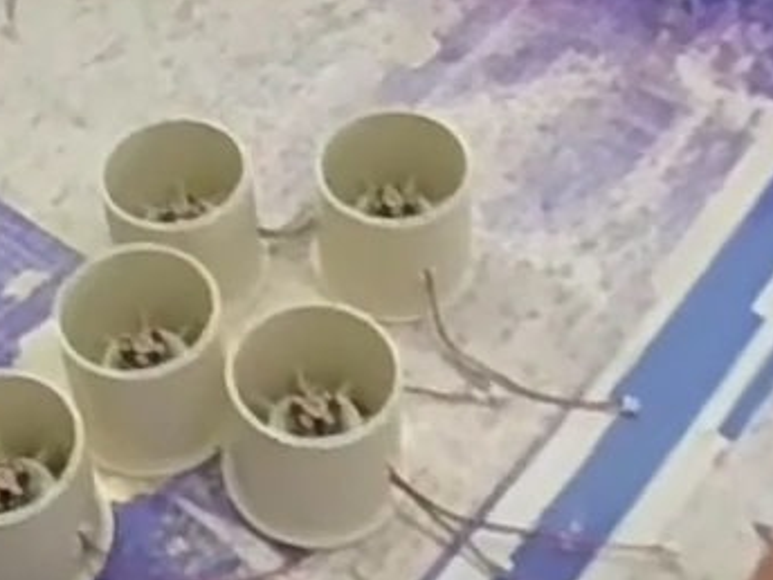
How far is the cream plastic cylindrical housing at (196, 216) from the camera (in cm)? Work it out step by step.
Endpoints: (226, 129), (226, 306)
Real span ~ 6.0 cm
Span in pixels = 306 - 129 = 177 px
Focal length ~ 1440 px
Distance = focal length * real span / span in pixels = 1440 * 6.0 / 177 = 48.8 cm
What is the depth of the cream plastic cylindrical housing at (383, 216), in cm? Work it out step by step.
Endpoints: (392, 111), (392, 323)
Real span ~ 7.1 cm
Span in pixels = 323 - 111 = 212 px
Distance = focal length * real span / span in pixels = 1440 * 7.1 / 212 = 48.2 cm
